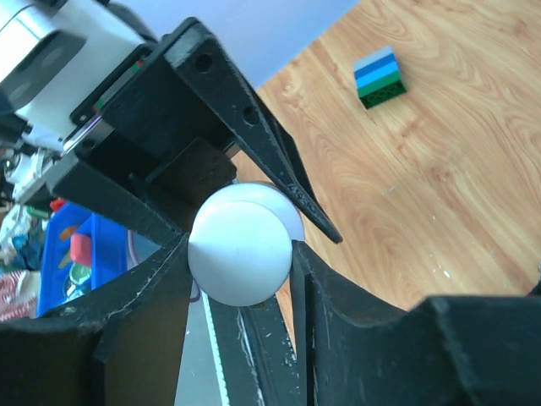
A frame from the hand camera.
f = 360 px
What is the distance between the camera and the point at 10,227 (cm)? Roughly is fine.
338 cm
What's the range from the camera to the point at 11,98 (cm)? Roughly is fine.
12 cm
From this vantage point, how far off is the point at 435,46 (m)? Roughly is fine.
0.54 m
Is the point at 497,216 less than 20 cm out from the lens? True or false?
False
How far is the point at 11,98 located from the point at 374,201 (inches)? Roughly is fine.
17 in
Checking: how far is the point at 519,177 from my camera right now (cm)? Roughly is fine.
41 cm
